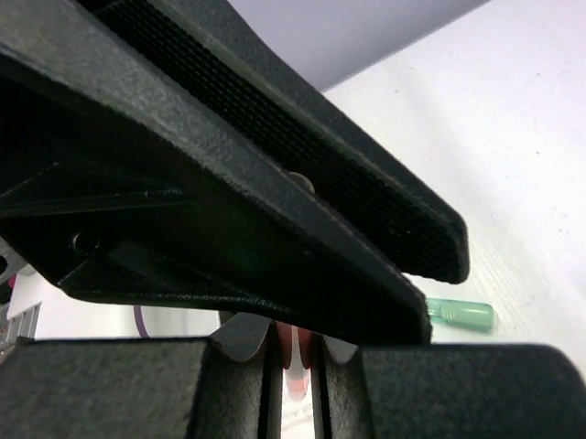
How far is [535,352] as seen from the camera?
3.3 centimetres

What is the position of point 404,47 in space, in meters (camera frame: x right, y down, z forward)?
(0.176, -0.302, 0.605)

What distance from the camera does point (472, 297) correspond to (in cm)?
37.5

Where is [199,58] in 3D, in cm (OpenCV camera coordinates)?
(-1.5, -2.5, 5.2)

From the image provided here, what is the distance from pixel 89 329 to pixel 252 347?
639mm

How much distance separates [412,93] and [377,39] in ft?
0.49

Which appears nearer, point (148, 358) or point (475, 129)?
point (148, 358)

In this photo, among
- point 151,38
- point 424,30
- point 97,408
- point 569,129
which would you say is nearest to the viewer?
point 97,408

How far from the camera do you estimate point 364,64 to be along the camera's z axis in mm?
642

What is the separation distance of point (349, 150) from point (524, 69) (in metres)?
0.55

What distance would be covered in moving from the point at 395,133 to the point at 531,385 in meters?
0.52

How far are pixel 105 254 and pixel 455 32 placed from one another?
2.084ft

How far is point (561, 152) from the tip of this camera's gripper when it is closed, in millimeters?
405

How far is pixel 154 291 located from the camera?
2.80 inches

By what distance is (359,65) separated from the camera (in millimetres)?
642

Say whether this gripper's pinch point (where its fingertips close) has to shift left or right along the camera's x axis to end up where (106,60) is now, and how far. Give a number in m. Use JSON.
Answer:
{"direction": "left", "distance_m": 0.022}

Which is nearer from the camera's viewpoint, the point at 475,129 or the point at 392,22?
the point at 475,129

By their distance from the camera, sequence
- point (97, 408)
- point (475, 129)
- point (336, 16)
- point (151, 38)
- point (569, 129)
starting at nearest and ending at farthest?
point (97, 408) < point (151, 38) < point (569, 129) < point (475, 129) < point (336, 16)

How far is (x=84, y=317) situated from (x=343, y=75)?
2.042 ft

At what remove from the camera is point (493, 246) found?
0.39 metres

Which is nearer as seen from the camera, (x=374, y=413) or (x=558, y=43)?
(x=374, y=413)

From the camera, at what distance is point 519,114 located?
446 millimetres

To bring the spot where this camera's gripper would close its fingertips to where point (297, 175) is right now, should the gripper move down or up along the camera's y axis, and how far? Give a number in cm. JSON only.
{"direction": "up", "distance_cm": 2.6}

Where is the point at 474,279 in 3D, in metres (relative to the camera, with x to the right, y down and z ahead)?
(0.186, 0.058, 0.382)

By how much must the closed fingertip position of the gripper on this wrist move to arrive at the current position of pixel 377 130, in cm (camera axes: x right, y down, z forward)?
(11.6, -15.8, 38.2)

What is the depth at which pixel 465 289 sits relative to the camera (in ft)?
1.25

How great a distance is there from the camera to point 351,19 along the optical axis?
1.889 ft
